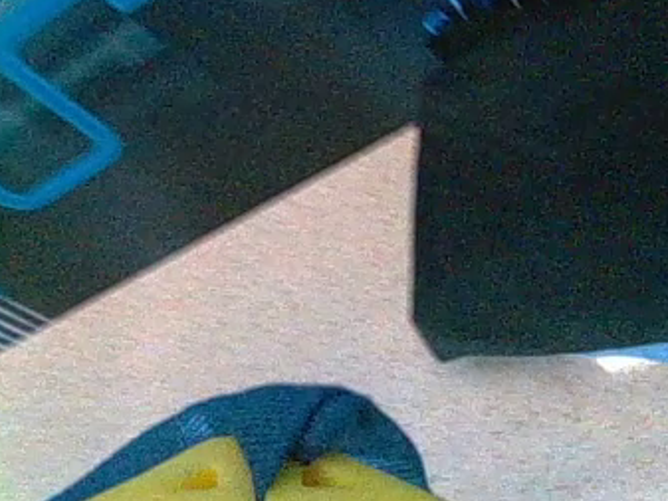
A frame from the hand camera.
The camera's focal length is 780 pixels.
Q1. Camera distance of the spot at pixel (464,458) in centimetres?
A1. Around 53.1 cm.

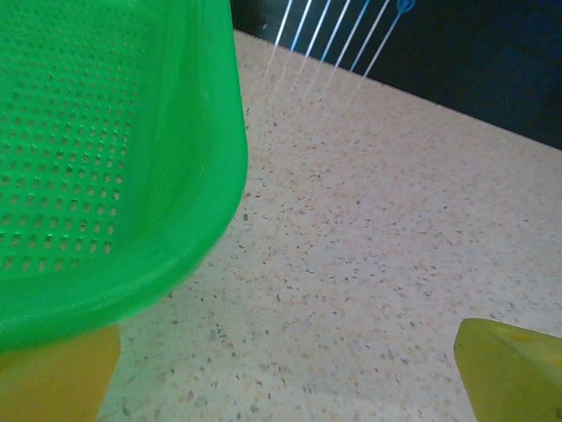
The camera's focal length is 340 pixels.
Q2. Camera distance of the spot at pixel (12,233) in centimetres?
A2. Around 16.5 cm.

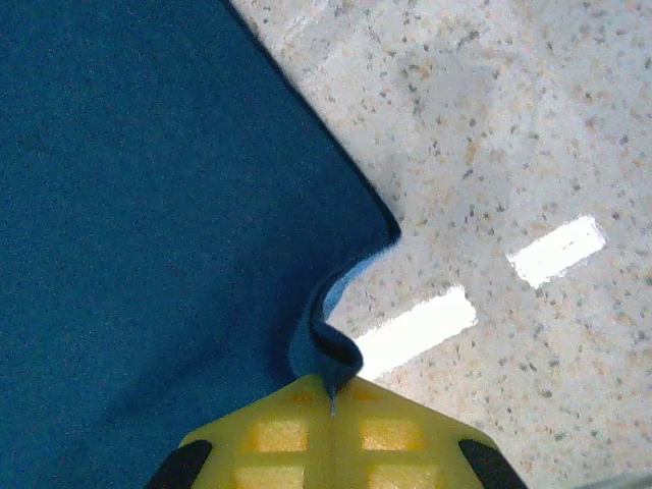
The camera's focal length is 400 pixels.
Q3. Camera distance of the spot at pixel (43,31) in centimetres?
A3. Around 16.9 cm.

